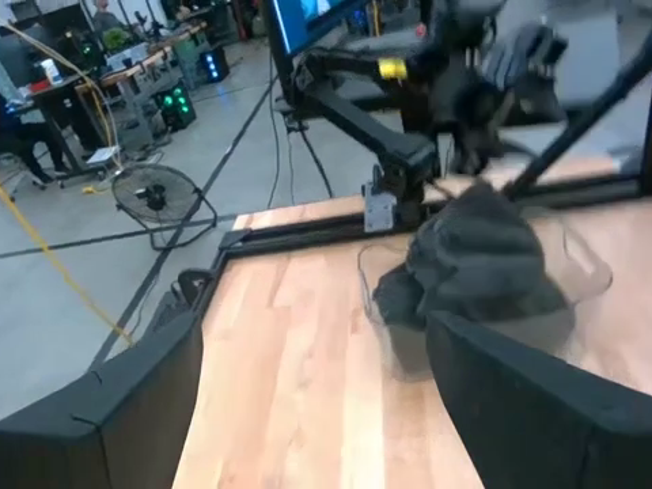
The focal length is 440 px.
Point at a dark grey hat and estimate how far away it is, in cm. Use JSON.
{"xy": [480, 258], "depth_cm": 45.1}
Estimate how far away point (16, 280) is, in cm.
327.6
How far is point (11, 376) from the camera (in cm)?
230.9
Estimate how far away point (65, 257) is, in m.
3.347
